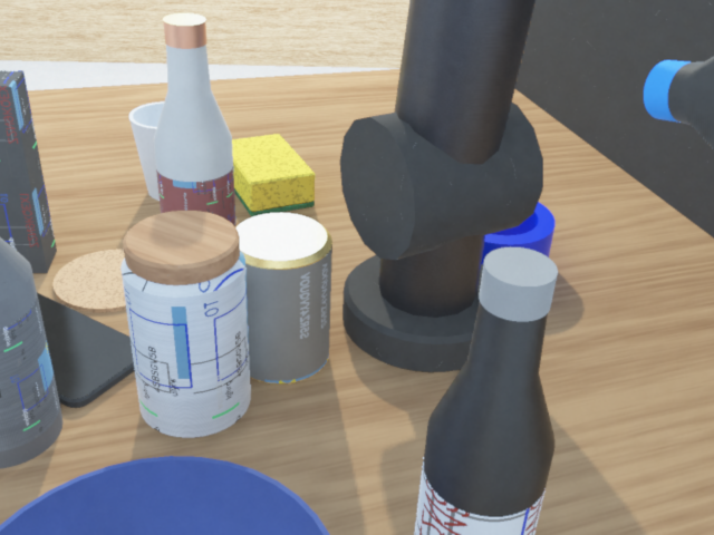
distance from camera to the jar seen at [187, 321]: 50.0 cm
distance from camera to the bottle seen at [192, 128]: 61.4 cm
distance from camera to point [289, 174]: 81.9 cm
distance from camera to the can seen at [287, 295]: 56.1 cm
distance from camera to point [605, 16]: 95.1 cm
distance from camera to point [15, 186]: 67.4 cm
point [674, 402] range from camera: 60.7 cm
